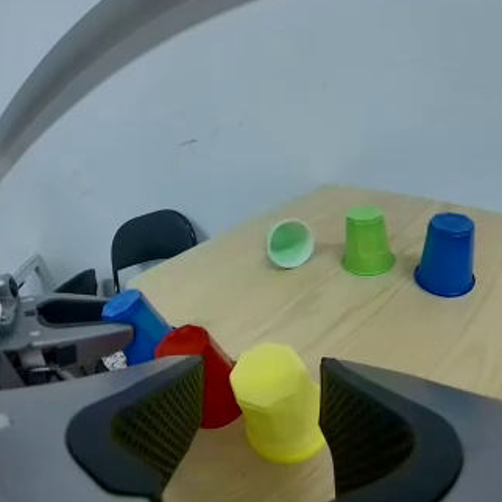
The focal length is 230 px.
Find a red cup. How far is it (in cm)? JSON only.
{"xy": [220, 407], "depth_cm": 17.0}
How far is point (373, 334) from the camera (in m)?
0.21
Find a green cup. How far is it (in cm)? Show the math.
Position in the image: (370, 254)
Endpoints: (345, 240), (387, 240)
Size in the image = 387 − 345 = 42 px
Real size ≈ 5.3 cm
Depth = focal length × real size ÷ size in the image = 230 × 5.3 ÷ 42 = 29.0 cm
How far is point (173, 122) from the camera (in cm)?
69.5
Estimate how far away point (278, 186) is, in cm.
71.7
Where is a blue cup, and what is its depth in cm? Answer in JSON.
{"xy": [445, 272], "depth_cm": 21.3}
